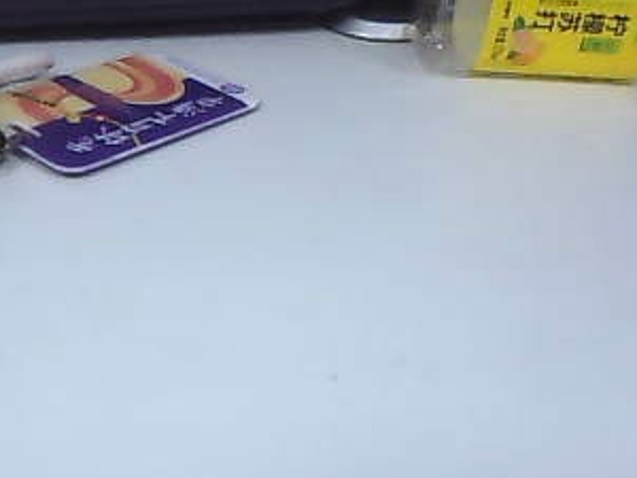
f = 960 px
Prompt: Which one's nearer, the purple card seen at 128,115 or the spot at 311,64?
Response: Measured from the camera, the closer of the purple card seen at 128,115 and the spot at 311,64 is the purple card seen at 128,115.

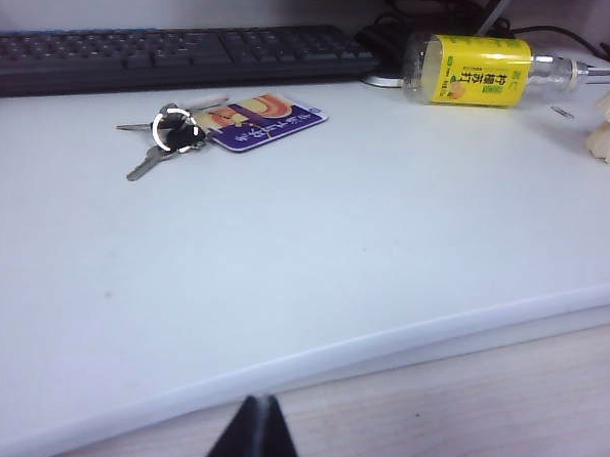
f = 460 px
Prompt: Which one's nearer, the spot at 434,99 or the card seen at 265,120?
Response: Measured from the camera, the closer of the spot at 434,99 and the card seen at 265,120 is the card seen at 265,120.

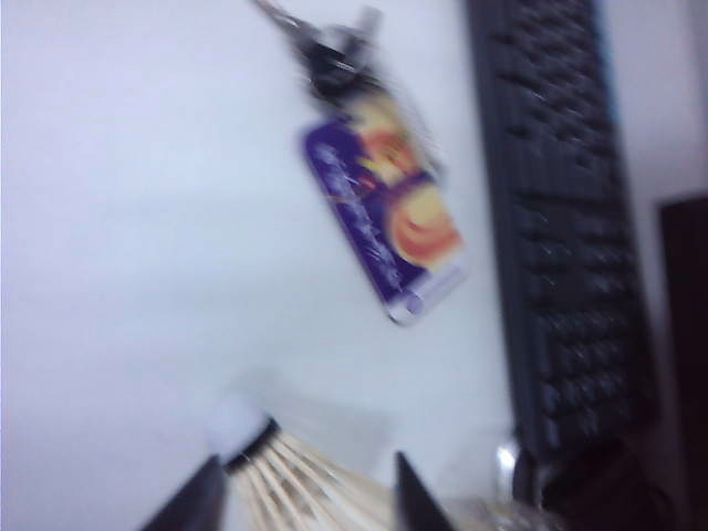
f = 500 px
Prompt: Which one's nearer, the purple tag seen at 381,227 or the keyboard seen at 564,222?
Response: Measured from the camera, the closer of the purple tag seen at 381,227 and the keyboard seen at 564,222 is the purple tag.

